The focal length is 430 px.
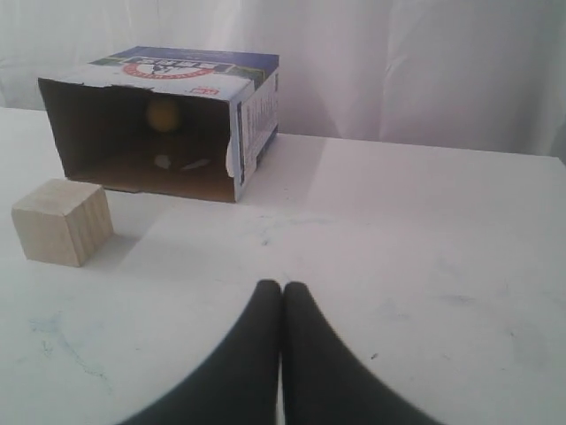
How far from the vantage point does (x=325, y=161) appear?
0.643 meters

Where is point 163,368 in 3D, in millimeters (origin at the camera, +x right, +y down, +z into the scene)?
(-90, 132, 332)

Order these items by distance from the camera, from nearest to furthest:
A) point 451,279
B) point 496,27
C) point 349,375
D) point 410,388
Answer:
point 349,375
point 410,388
point 451,279
point 496,27

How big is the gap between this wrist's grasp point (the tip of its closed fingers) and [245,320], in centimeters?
2.9

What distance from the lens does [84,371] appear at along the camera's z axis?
0.330m

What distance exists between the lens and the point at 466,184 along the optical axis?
58.3cm

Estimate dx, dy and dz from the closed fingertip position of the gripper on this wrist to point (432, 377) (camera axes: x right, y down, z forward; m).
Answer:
(0.112, 0.104, 0.206)

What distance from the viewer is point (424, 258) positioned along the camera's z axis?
1.468 ft

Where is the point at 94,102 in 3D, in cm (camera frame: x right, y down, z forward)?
(-25.8, -12.6, 60.4)

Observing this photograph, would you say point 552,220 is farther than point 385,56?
No

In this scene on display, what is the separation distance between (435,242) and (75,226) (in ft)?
1.202

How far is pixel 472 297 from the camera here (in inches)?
15.71

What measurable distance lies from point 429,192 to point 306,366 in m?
0.523

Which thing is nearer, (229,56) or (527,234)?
(527,234)

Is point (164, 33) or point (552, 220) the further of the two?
point (164, 33)

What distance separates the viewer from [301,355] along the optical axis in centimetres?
8.0

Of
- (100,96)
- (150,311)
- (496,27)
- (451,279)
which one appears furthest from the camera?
(496,27)

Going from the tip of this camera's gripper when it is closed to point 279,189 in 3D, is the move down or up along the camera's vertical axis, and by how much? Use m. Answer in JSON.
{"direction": "up", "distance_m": 0.038}

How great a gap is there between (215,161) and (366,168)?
0.219 meters

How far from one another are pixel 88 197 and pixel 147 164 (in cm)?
20.1

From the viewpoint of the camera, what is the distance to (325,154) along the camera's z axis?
664 mm

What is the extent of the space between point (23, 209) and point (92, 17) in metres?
0.517

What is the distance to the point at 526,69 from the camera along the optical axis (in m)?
0.684

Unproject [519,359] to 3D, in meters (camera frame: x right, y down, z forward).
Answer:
(0.184, 0.127, 0.340)

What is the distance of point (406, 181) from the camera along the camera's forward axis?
59.0cm

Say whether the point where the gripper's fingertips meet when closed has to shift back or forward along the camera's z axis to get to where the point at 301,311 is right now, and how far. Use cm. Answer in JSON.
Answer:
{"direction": "back", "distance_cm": 2.3}

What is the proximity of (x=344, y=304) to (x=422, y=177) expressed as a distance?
0.278 metres
